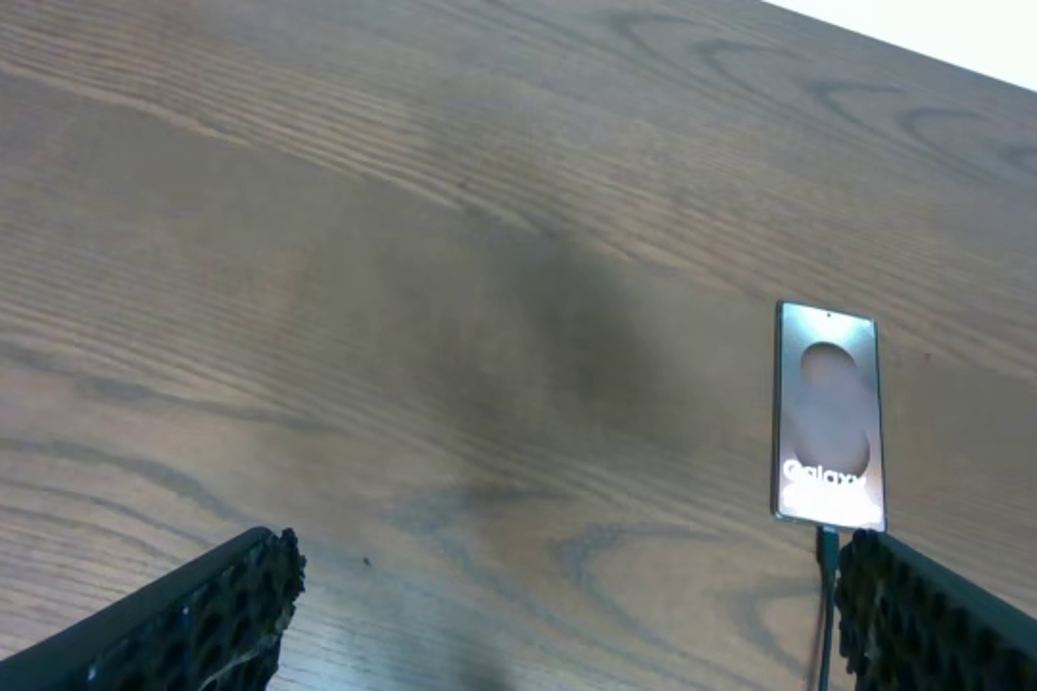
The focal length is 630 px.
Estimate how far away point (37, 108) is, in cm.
43.6
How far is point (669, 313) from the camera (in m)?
0.454
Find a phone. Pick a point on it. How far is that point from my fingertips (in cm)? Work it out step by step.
Where the fingertips would meet: at (565, 566), depth ≈ 9.5 cm
Phone: at (828, 473), depth ≈ 42.1 cm
Forward = object depth − fingertip depth = 42.1 − 9.5 = 32.6 cm
Right of the fingertips ≈ 17.5 cm
Down from the fingertips ≈ 5.2 cm
Distance = √(forward² + right² + down²) = √(32.6² + 17.5² + 5.2²) = 37.4 cm
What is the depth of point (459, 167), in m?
0.475
